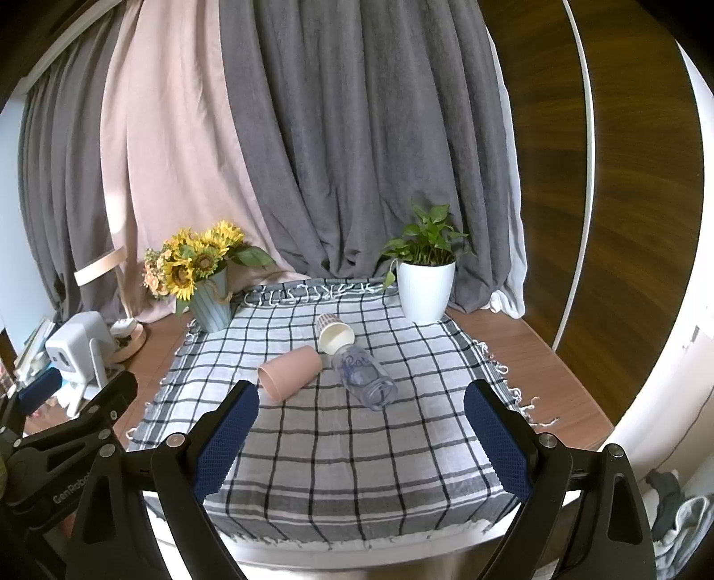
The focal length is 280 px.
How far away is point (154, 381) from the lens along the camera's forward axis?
48.5 centimetres

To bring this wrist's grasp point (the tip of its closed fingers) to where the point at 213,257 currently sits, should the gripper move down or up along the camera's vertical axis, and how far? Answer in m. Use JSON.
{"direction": "up", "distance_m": 0.144}

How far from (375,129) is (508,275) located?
51.3 centimetres

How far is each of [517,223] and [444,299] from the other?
0.272 meters

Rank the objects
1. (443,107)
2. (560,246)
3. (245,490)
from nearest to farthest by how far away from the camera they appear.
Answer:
(245,490)
(560,246)
(443,107)

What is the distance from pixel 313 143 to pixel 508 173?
48.0cm

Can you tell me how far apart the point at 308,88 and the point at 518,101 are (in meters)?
0.513

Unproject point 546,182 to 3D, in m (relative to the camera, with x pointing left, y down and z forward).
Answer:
(-0.412, -0.274, 0.456)

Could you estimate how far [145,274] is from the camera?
18.84 inches

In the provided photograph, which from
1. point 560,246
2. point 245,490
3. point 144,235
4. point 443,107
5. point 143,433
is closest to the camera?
point 245,490

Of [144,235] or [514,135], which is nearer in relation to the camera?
[514,135]

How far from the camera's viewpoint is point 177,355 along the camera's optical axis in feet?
1.834

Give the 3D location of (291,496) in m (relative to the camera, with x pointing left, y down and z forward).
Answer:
(0.092, 0.253, 0.292)

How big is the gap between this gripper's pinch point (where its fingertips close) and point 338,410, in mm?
334

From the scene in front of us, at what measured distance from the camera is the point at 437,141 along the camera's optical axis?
532mm

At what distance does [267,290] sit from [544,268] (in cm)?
73.5

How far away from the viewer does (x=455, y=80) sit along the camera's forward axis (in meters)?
0.422

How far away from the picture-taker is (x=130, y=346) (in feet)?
1.822

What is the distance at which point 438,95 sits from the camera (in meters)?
0.496

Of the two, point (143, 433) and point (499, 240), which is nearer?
point (143, 433)

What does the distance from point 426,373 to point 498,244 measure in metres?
0.354

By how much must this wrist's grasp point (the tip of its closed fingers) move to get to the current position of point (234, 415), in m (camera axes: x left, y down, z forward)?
(0.047, 0.003, -0.042)

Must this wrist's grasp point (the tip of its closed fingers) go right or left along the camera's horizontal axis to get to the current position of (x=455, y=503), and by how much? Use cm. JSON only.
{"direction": "right", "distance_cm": 12.3}

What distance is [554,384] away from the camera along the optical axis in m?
0.428

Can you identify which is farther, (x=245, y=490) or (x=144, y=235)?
(x=144, y=235)

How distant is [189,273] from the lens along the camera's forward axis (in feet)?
1.595

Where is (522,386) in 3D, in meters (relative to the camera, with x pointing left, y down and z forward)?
(-0.309, 0.152, 0.439)
